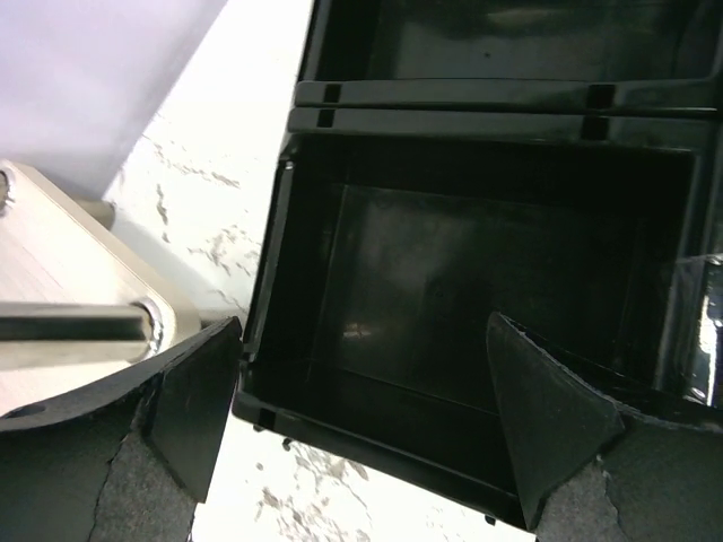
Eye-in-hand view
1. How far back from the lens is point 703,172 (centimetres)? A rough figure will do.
~12 centimetres
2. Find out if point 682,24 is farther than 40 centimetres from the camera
No
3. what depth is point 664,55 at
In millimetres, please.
~188 millimetres
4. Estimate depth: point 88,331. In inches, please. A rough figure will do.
~7 inches
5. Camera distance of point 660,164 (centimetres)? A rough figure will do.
~14 centimetres
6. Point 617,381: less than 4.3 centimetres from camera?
No
